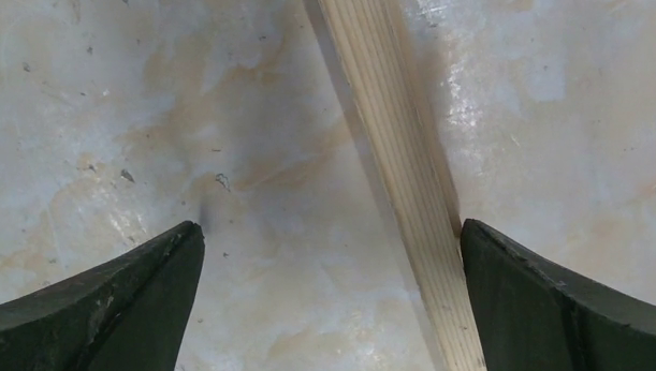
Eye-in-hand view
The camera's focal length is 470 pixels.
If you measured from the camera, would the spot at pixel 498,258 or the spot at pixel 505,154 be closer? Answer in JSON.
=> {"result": "spot at pixel 498,258"}
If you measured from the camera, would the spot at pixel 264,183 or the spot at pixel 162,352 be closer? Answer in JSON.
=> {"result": "spot at pixel 162,352"}
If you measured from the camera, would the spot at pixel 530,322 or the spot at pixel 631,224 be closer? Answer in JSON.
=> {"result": "spot at pixel 530,322"}
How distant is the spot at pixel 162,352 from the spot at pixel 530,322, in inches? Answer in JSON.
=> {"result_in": 3.3}
